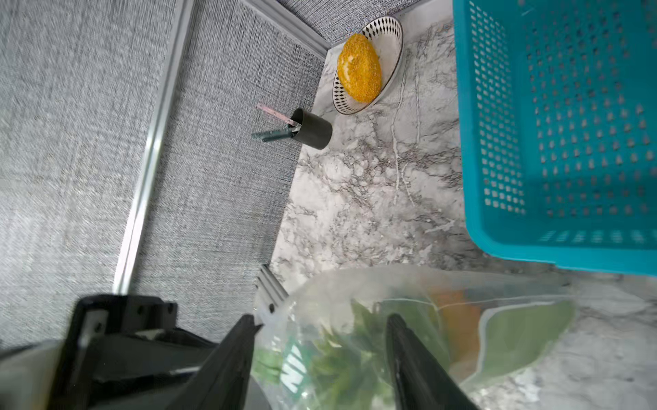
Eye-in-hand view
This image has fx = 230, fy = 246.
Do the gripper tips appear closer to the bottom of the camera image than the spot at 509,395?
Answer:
no
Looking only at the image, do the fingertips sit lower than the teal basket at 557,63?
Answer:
yes
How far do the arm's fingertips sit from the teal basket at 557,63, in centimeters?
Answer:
40.1 cm
